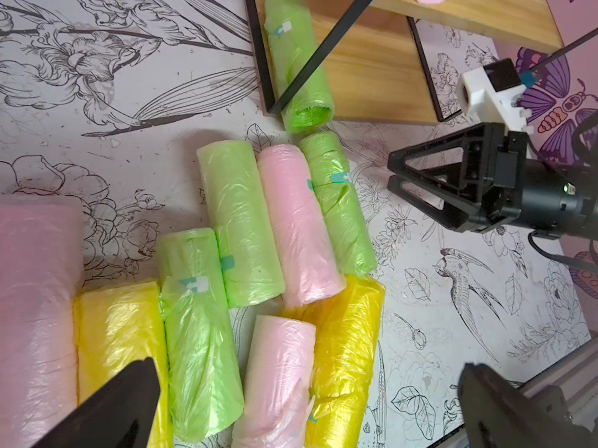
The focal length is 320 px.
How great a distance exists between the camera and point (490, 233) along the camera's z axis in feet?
1.613

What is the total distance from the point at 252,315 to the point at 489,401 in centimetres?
24.3

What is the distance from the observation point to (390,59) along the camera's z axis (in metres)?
0.456

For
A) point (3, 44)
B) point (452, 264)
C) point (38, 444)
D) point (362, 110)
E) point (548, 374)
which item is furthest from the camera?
point (548, 374)

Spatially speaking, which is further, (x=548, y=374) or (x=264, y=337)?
(x=548, y=374)

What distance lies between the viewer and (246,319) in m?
0.302

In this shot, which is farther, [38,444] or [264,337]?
[264,337]

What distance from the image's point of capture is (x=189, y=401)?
0.738 ft

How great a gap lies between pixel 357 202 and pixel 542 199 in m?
0.157

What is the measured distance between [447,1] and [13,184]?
360mm

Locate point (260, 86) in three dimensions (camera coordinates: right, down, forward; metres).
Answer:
(-0.043, -0.148, 0.360)

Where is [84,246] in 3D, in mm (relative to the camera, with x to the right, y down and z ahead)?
(-165, 15, 258)

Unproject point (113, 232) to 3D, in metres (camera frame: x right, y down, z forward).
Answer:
(-0.149, 0.005, 0.268)

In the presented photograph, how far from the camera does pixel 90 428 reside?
73 mm

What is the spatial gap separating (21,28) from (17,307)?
0.720 feet

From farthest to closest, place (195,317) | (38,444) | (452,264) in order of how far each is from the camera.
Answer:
1. (452,264)
2. (195,317)
3. (38,444)

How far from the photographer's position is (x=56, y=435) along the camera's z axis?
0.233 feet

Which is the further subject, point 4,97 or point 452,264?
point 452,264

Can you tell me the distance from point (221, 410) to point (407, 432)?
22.2cm

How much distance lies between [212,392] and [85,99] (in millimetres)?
246

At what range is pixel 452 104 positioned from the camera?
52.4 centimetres

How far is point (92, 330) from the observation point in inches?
8.41

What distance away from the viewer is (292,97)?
1.026 ft
